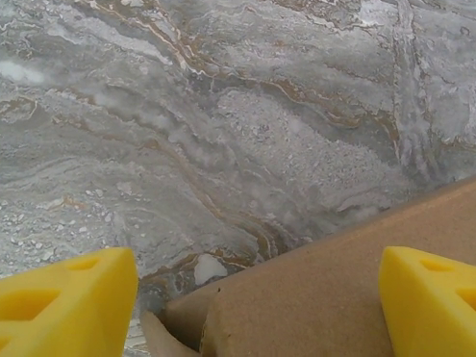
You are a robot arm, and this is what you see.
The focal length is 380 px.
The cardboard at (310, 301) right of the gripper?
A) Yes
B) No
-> A
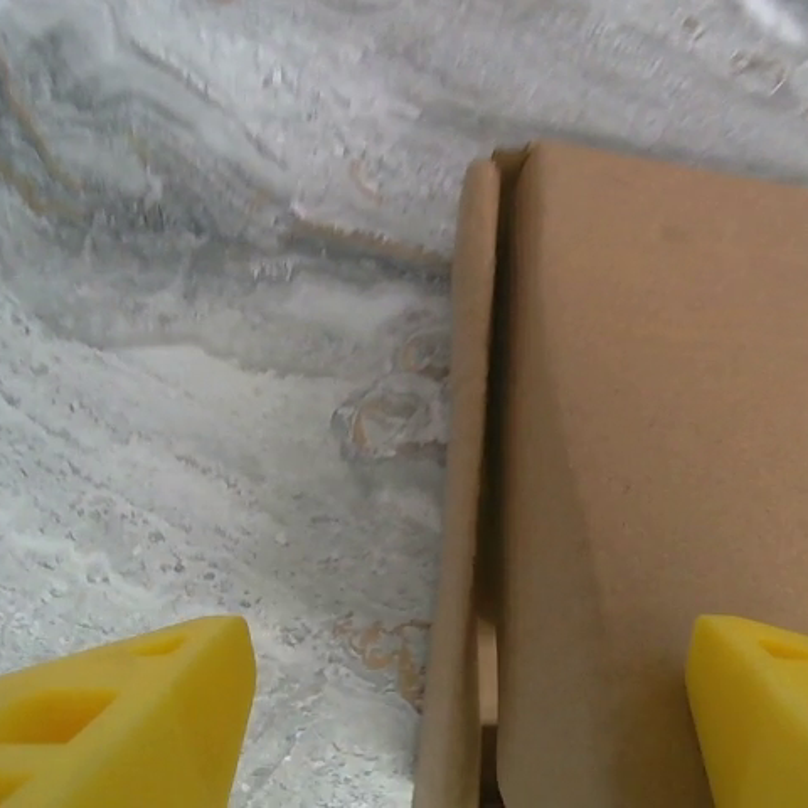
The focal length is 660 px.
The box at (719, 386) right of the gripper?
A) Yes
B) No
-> A
